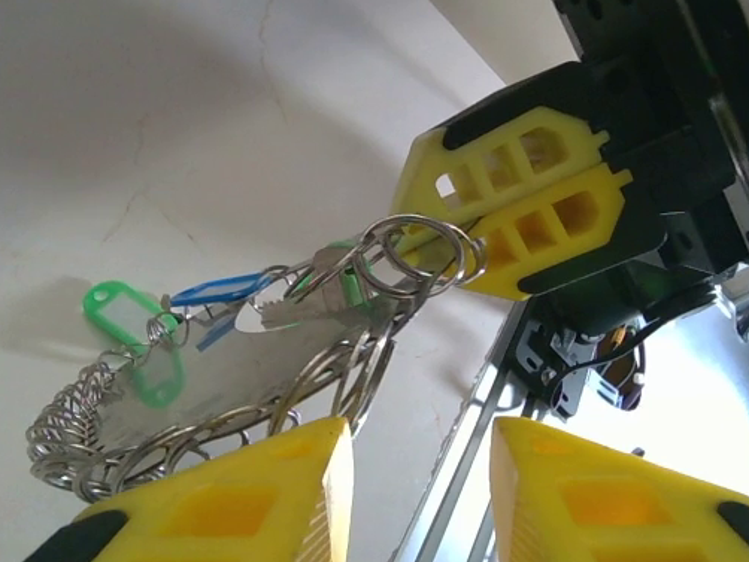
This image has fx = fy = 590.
In the photo, the green key at pixel (118,310) is found to the left of the gripper.
Along the gripper's pointing direction, the green key at pixel (118,310) lies ahead of the fingertips by 6.4 inches.
